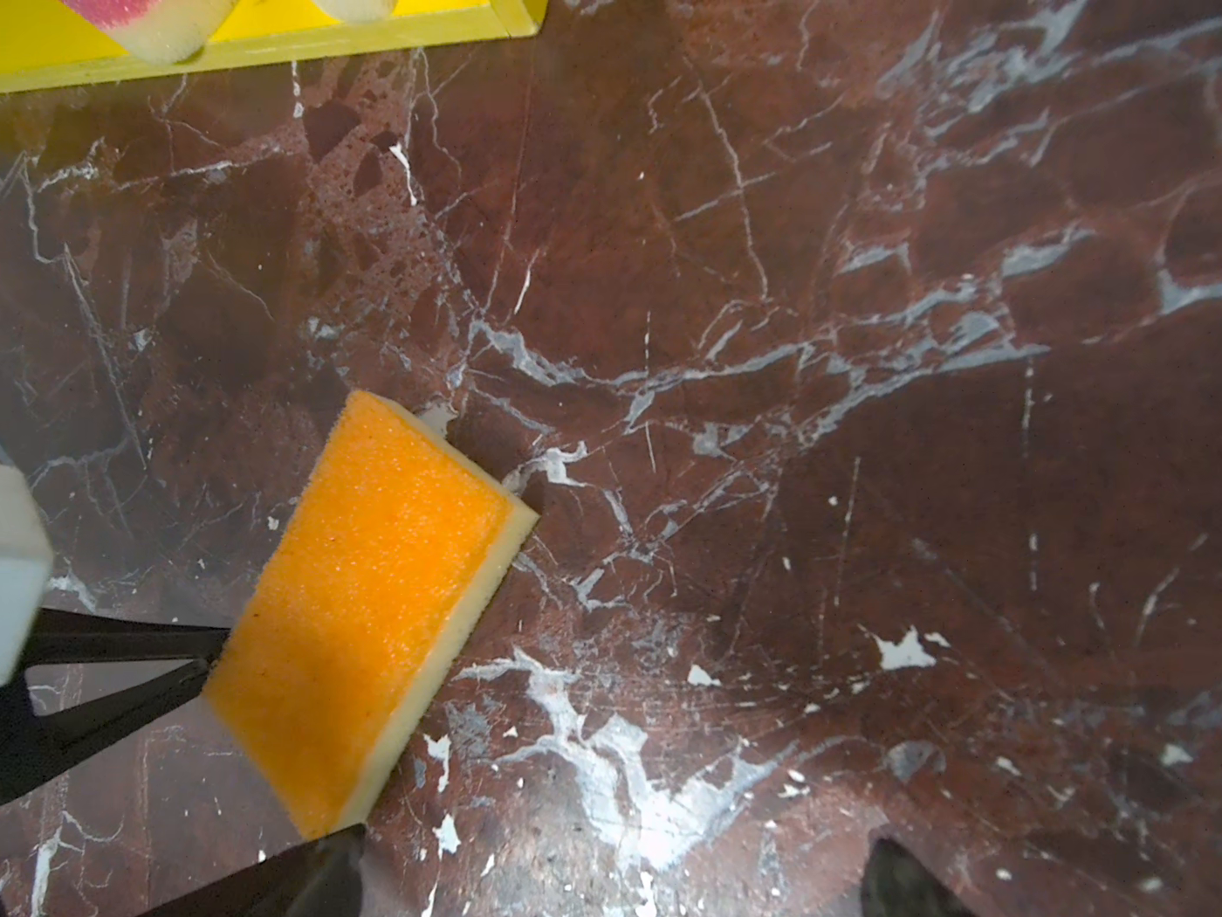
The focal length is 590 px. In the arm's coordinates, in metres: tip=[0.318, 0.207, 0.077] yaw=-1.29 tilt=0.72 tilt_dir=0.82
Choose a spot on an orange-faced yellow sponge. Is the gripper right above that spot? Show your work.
Orange-faced yellow sponge: pixel (408, 529)
Where the gripper would land: (703, 763)
Error right in the image ≈ -0.084 m
Error up in the image ≈ 0.061 m
Image right, in the arm's axes = (cos(yaw), sin(yaw)) = (cos(-1.29), sin(-1.29)) = (0.277, -0.961)
Image up, in the arm's axes = (-sin(yaw), cos(yaw)) = (0.961, 0.277)
Move = error right * image right + error up * image up = -0.084 * (0.277, -0.961) + 0.061 * (0.961, 0.277) = (0.035, 0.098) m
New position = tip + move = (0.318, 0.207) + (0.035, 0.098) = (0.353, 0.305) m
Length of the move = sqrt(0.035^2 + 0.098^2) = 0.104 m
Lined up (within 0.02 m)? 0.104 >= 0.02, so no
